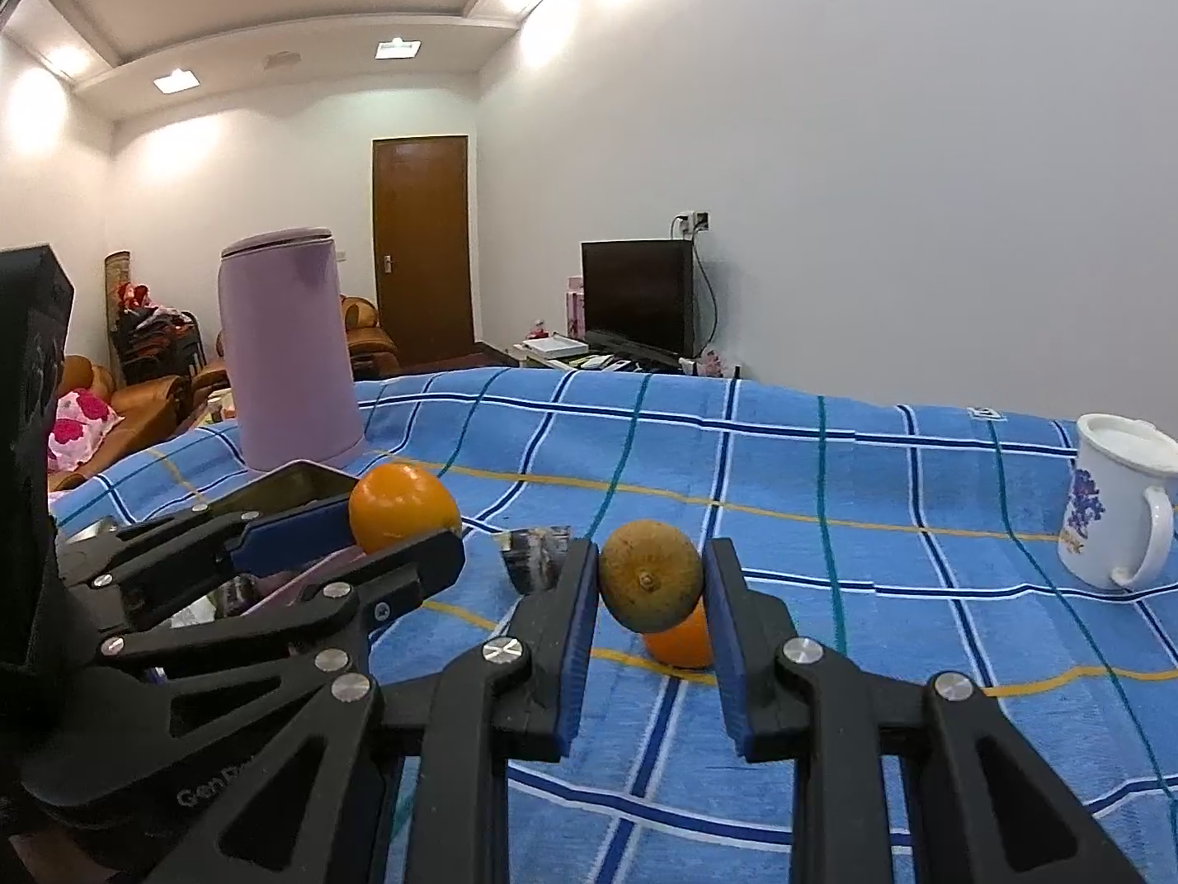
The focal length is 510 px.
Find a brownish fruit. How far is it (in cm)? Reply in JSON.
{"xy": [651, 575], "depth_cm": 10.9}
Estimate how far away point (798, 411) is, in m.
0.40
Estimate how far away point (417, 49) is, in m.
2.98
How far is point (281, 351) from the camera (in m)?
0.36
